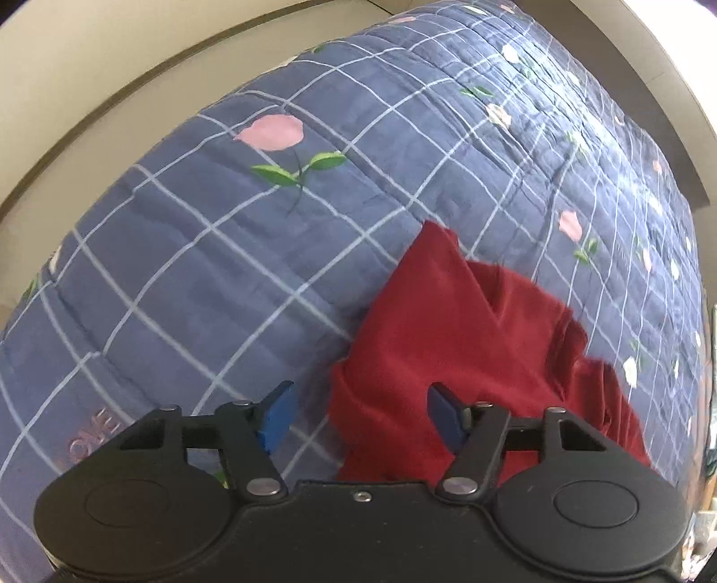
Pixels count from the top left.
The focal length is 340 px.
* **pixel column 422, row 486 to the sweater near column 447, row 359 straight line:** 16.0 centimeters
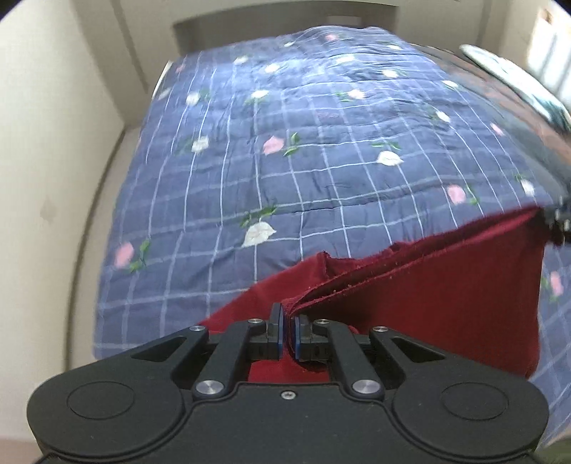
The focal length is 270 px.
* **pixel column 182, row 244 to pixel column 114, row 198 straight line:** 117.4 centimeters
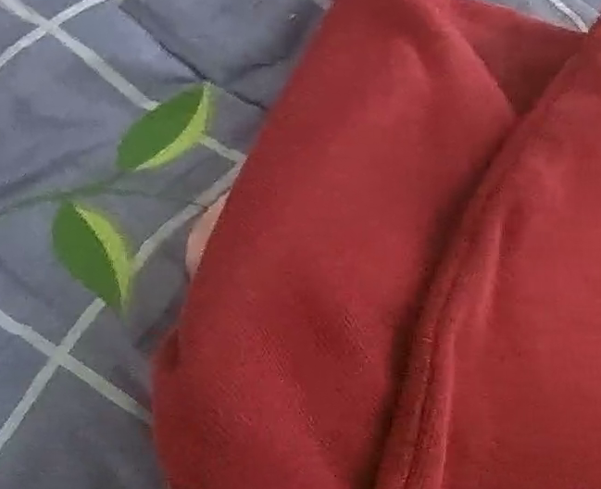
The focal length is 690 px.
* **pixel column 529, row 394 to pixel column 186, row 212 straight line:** 9.6 centimeters
